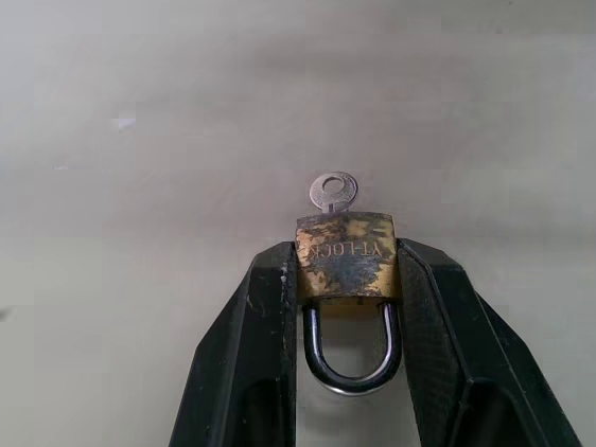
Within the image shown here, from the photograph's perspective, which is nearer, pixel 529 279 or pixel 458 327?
pixel 458 327

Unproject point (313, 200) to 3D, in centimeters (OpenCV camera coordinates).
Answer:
(0.4, -0.6, 11.6)

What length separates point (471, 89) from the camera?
5.38 inches

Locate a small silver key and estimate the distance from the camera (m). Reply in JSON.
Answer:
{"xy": [334, 191], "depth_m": 0.115}

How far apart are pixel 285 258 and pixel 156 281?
43 mm

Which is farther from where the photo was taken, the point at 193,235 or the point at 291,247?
the point at 193,235

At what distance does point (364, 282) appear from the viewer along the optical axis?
0.089 meters

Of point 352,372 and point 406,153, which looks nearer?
point 352,372

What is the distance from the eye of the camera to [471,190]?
0.117 meters

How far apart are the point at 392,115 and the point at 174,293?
8.5 cm

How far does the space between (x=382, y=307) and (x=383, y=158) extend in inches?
2.03

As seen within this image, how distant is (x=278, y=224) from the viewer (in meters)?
0.116

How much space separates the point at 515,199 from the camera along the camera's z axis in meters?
0.115

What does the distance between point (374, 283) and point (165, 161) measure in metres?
0.077

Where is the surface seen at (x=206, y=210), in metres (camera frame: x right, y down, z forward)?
(-0.026, -0.004, 0.119)

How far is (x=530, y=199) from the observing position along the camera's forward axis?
4.49 inches

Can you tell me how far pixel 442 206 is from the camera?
115 millimetres

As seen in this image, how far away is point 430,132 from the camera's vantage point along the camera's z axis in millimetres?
129

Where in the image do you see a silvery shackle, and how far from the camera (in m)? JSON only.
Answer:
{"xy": [353, 361], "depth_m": 0.095}

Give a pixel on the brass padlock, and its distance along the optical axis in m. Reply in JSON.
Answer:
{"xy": [347, 257], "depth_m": 0.092}
